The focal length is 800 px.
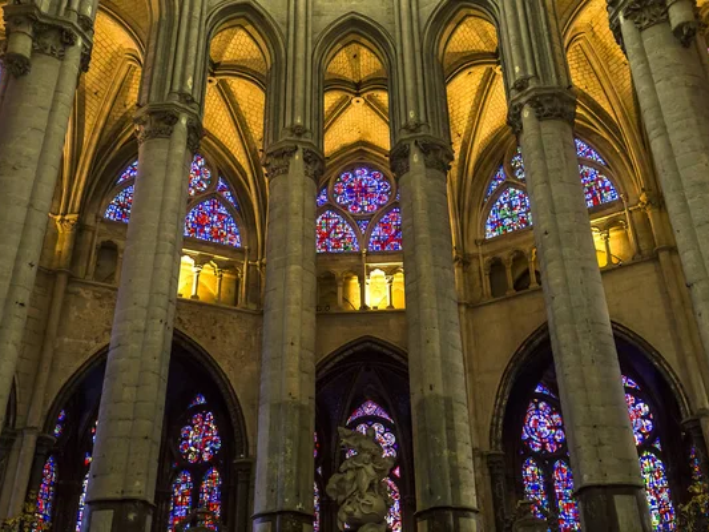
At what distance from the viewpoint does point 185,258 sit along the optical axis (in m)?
22.1

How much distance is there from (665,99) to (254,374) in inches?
510

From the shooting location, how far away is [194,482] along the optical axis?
21.5m

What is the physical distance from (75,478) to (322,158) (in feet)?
35.5

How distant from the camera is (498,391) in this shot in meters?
20.2

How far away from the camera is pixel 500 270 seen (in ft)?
73.0

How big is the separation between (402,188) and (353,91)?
695cm

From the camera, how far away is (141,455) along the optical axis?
11.6 metres

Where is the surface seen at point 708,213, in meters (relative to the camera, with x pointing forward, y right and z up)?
(10.05, 4.45, 0.66)

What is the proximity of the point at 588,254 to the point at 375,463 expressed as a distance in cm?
483

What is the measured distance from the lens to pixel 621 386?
1198 centimetres

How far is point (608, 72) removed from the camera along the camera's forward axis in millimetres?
21065

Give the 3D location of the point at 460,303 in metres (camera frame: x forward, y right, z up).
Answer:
(21.37, 2.84, -1.01)

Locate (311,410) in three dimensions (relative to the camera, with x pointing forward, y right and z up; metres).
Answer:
(13.55, -0.72, -2.44)

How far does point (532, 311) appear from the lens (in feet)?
67.9

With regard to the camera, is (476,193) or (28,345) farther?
(476,193)

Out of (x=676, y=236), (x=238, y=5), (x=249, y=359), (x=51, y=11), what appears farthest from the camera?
(x=249, y=359)

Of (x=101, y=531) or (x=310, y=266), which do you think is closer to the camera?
(x=101, y=531)

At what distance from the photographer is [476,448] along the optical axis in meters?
19.5

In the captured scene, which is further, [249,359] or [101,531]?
[249,359]

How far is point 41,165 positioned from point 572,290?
814cm

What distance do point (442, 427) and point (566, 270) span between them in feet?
10.7

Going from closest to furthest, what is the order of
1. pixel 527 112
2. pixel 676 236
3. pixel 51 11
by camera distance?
pixel 676 236
pixel 51 11
pixel 527 112
